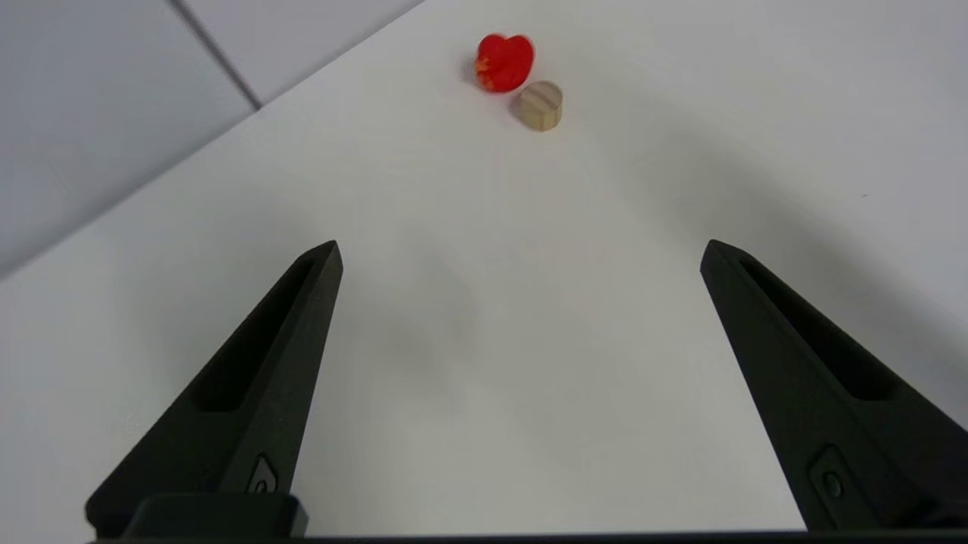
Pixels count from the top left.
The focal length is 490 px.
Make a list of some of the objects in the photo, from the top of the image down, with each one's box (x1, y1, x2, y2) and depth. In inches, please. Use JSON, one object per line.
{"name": "red strawberry toy", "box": [475, 34, 535, 93], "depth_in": 15.1}
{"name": "wooden cylinder block", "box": [513, 81, 563, 131], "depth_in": 14.7}

